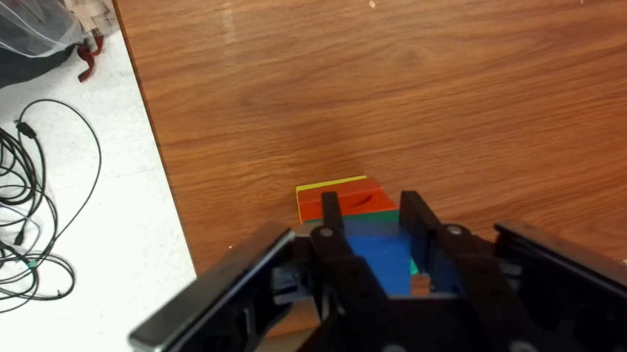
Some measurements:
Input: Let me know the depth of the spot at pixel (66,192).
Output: ~104.6 centimetres
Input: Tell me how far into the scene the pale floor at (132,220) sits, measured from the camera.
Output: ~107.8 centimetres
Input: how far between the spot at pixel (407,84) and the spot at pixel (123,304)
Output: ~118.3 centimetres
